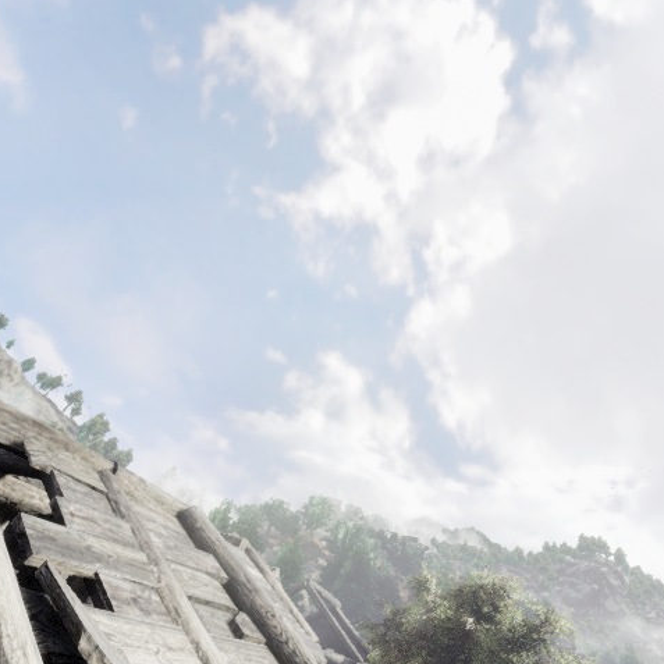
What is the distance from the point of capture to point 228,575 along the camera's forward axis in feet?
25.1

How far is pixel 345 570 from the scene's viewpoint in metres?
44.8

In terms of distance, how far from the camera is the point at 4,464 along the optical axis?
27.4 feet

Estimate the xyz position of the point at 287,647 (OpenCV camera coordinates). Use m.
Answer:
(-0.58, 4.52, 6.74)

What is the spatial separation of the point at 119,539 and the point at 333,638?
2936cm

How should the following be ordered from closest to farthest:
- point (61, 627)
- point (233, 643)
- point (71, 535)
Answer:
point (61, 627)
point (71, 535)
point (233, 643)

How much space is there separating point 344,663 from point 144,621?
14407 millimetres

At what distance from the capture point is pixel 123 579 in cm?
531

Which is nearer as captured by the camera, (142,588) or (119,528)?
(142,588)

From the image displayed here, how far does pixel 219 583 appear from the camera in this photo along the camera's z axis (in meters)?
7.30

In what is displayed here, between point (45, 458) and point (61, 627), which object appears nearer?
point (61, 627)

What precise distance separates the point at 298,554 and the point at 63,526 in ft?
120

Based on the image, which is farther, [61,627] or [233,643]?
[233,643]

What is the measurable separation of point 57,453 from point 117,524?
54.2 inches

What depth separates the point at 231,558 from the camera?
7.93m

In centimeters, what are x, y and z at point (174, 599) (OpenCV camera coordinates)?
(-180, 314, 565)

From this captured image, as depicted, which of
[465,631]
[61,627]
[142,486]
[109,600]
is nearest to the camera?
[61,627]

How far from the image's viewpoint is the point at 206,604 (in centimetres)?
647

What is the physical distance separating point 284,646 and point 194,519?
9.12 ft

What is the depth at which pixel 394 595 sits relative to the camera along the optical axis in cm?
5775

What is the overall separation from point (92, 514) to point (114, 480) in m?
1.33

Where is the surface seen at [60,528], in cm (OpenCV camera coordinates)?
(-285, 208, 518)

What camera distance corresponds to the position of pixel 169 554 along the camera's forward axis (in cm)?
667
